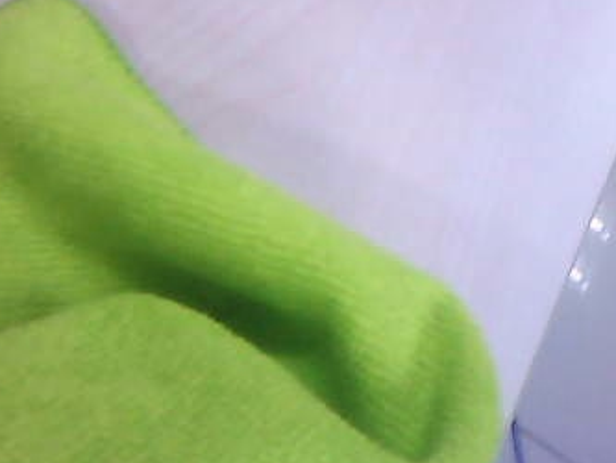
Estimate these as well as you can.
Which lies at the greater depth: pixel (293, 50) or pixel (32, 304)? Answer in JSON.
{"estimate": "pixel (293, 50)"}

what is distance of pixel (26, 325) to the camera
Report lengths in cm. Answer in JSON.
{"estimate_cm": 16.7}

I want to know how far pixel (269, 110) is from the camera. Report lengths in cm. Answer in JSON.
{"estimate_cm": 22.0}

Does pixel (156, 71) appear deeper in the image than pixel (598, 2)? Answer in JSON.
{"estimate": false}

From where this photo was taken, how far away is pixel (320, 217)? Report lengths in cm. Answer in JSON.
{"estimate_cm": 18.4}

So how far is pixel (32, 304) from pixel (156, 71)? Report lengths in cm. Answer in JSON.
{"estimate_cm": 6.5}

